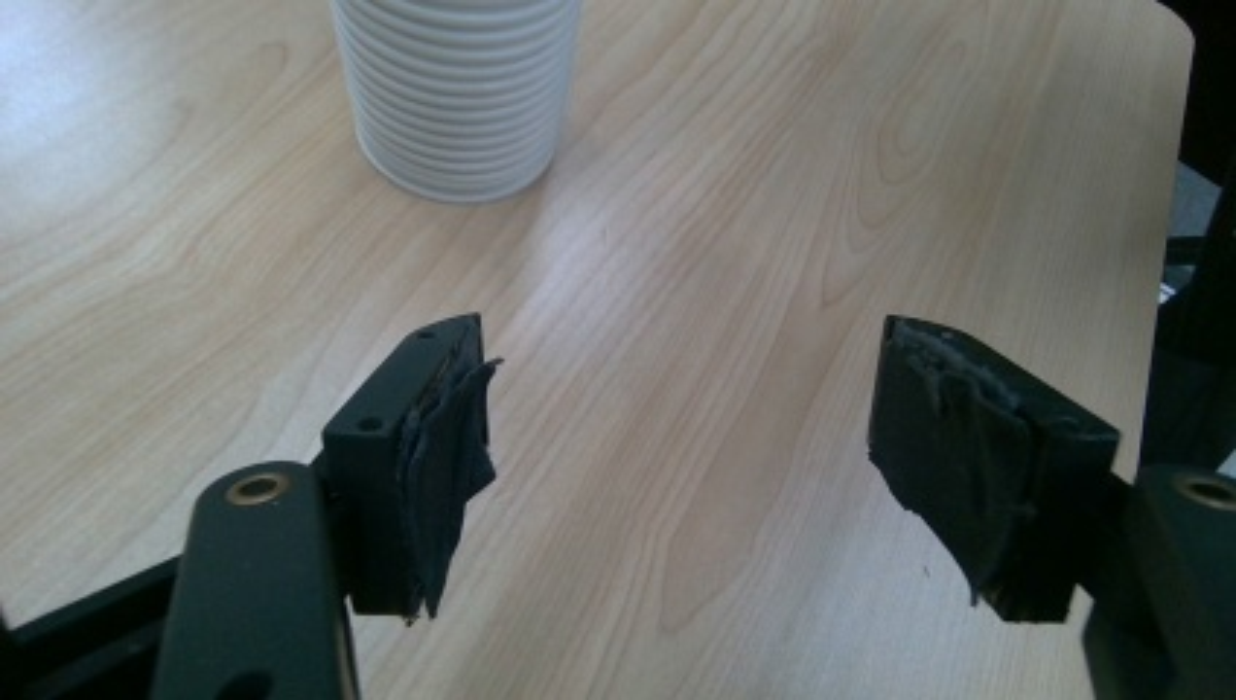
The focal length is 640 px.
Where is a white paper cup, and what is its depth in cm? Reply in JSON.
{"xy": [456, 65], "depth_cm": 17.0}
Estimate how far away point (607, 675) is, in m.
0.163
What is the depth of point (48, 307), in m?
0.175
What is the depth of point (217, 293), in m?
0.186
